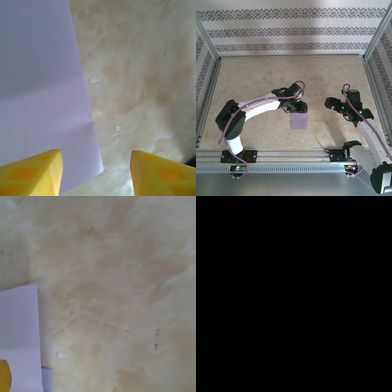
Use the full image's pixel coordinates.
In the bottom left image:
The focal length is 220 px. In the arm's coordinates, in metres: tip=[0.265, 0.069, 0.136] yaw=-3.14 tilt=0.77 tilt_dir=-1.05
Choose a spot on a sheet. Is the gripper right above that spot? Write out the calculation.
Sheet: pixel (14, 325)
Spot straight below the gripper: (169, 349)
Gap right in the picture: about -0.204 m
Gap up in the picture: about 0.025 m
Picture right, in the arm's axes = (cos(yaw), sin(yaw)) = (cos(-3.14), sin(-3.14)) = (-1.000, -0.002)
Picture up, in the arm's axes = (-sin(yaw), cos(yaw)) = (0.002, -1.000)
Move = gap right * picture right + gap up * picture up = -0.204 * (-1.000, -0.002) + 0.025 * (0.002, -1.000) = (0.204, -0.025) m
Target = tip + move = (0.265, 0.069) + (0.204, -0.025) = (0.469, 0.044) m
Distance to move = sqrt(0.204^2 + (-0.025)^2) = 0.206 m
Lined up (within 0.02 m)? 0.206 >= 0.02, so no
